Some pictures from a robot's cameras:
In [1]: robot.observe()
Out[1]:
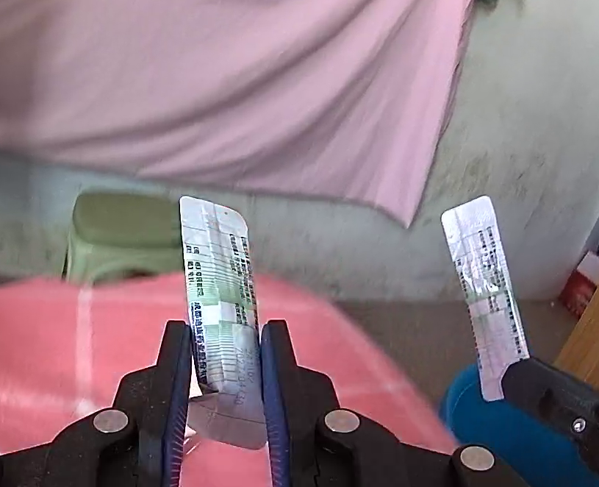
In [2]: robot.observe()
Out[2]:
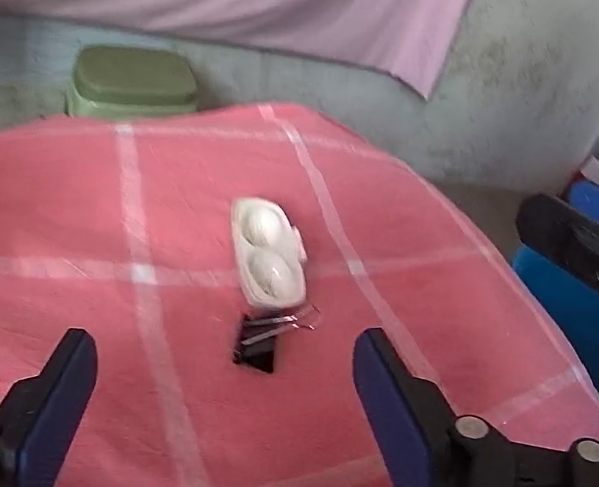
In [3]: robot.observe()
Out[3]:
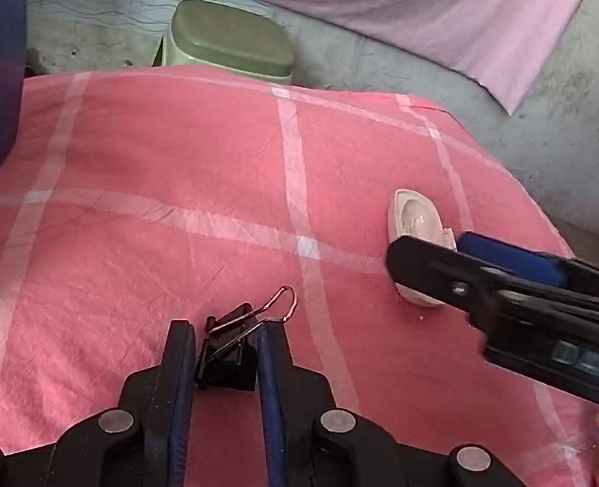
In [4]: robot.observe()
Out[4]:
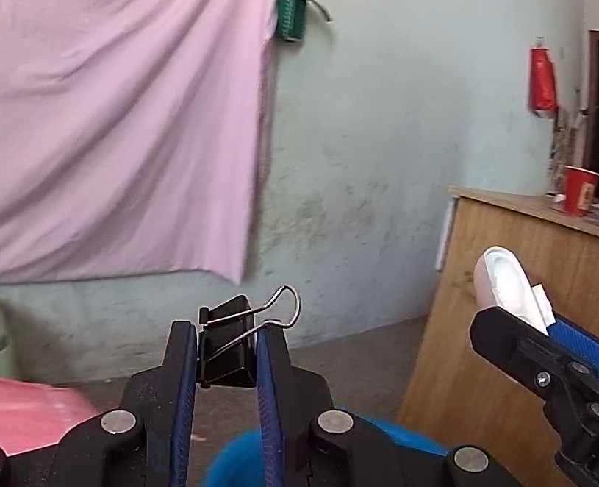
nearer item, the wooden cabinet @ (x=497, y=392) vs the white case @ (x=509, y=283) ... white case
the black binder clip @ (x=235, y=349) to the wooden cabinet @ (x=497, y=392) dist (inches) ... 26.7
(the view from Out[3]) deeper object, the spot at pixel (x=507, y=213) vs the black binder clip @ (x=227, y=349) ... spot at pixel (x=507, y=213)
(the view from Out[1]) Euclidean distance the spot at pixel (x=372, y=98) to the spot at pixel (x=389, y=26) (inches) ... 7.5
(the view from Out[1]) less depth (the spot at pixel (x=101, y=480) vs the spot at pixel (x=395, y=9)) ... spot at pixel (x=101, y=480)
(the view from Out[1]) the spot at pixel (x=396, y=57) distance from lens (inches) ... 41.4
